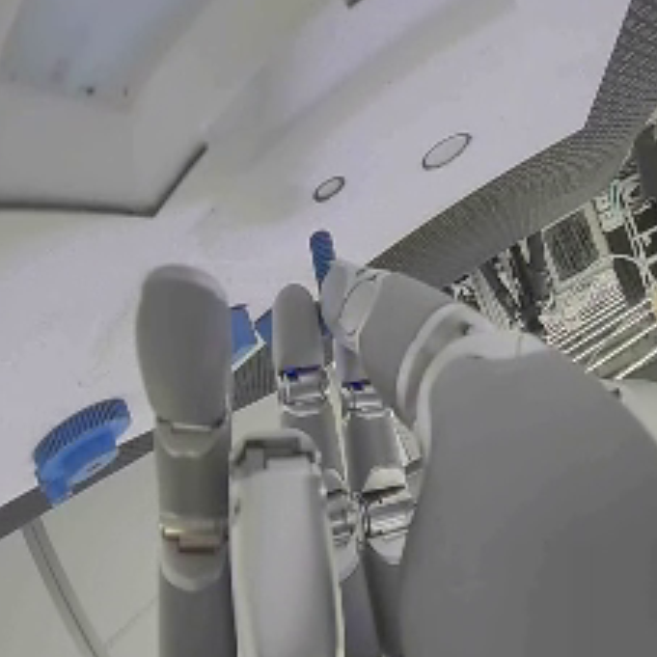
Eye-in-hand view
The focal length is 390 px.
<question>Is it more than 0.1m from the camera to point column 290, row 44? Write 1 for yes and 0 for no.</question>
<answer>0</answer>
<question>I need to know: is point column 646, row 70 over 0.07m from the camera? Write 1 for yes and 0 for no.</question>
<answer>1</answer>
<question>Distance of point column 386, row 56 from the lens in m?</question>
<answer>0.091m</answer>
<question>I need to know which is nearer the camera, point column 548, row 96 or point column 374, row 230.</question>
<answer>point column 548, row 96</answer>
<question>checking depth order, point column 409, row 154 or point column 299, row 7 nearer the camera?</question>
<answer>point column 299, row 7</answer>
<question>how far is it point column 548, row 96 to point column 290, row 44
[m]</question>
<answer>0.139m</answer>
